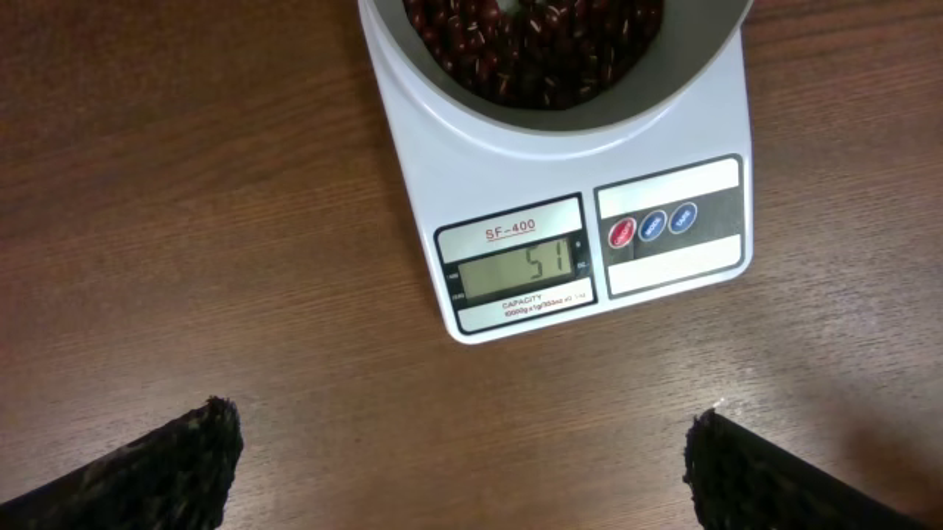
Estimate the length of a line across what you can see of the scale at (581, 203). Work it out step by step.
Real span: about 15.5 cm
Opposite edges: (404, 172), (752, 166)
Span in pixels = sqrt((752 - 404)^2 + (172 - 166)^2) = 348 px
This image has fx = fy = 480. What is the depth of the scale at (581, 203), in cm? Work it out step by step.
Depth = focal length * real span / span in pixels = 480 * 15.5 / 348 = 21.4 cm
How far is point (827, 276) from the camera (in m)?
0.252
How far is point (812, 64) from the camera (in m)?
0.226
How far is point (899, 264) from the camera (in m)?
0.252
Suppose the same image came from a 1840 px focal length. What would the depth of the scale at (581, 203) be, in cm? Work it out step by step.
Depth = focal length * real span / span in pixels = 1840 * 15.5 / 348 = 82.0 cm
